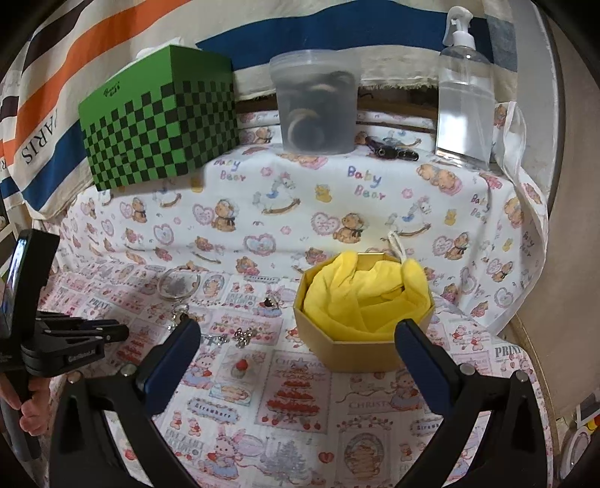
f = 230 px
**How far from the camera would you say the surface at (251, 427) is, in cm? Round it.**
approximately 13 cm

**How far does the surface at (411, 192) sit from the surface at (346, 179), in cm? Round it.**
approximately 6 cm

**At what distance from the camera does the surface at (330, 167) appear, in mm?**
approximately 192 mm

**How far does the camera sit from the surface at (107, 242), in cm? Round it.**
approximately 29 cm

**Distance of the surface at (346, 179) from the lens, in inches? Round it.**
approximately 8 in

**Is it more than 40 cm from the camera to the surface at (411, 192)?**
no

